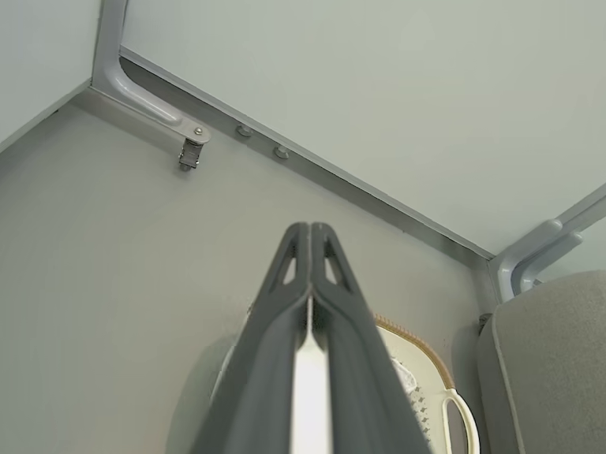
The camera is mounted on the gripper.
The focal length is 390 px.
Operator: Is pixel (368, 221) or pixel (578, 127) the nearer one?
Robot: pixel (578, 127)
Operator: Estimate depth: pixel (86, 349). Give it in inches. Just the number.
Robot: 18.0
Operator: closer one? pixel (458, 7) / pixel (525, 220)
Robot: pixel (458, 7)
